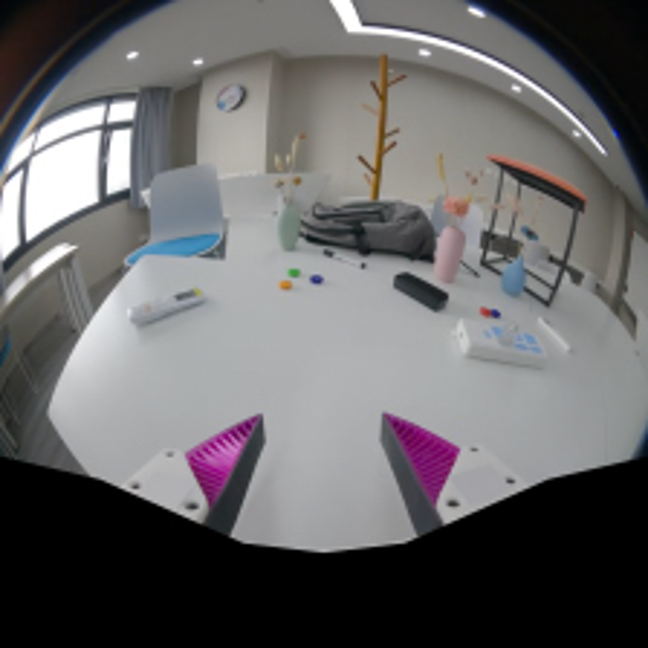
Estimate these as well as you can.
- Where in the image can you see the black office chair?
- No black office chair in view.
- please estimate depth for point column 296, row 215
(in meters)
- 0.708 m.
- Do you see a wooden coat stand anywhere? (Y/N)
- Y.
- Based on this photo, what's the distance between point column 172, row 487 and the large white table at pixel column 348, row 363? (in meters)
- 0.313 m.
